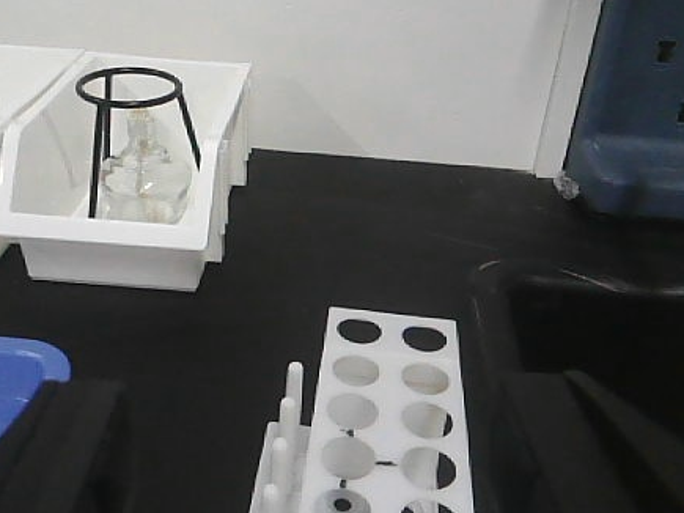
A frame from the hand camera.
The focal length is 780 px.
Q1. In this photo, does the surface at (275, 110) lie less than 100 cm from the point the shot was taken from? Answer yes or no.
A1. Yes

Q2. In this photo, does the black tabletop at (327, 233) lie less than 50 cm from the point the shot was taken from? Answer yes or no.
A2. No

Q3. In this photo, does the surface at (423, 386) lie less than 80 cm from the point the shot was taken from? Answer yes or no.
A3. Yes

